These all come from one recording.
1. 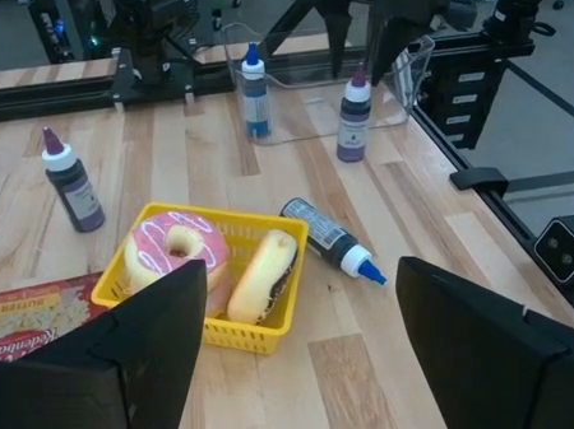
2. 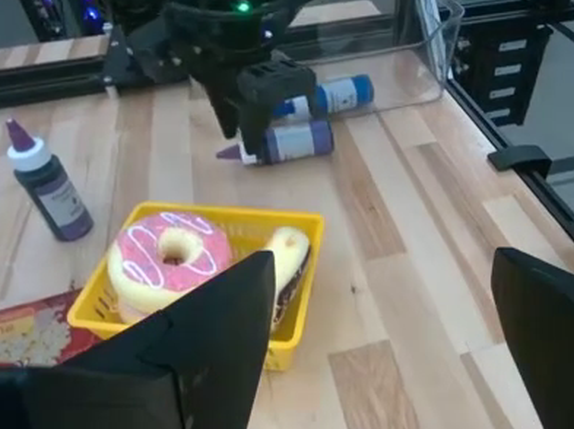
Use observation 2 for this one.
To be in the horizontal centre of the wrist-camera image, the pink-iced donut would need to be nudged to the right.
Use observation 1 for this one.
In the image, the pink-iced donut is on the left.
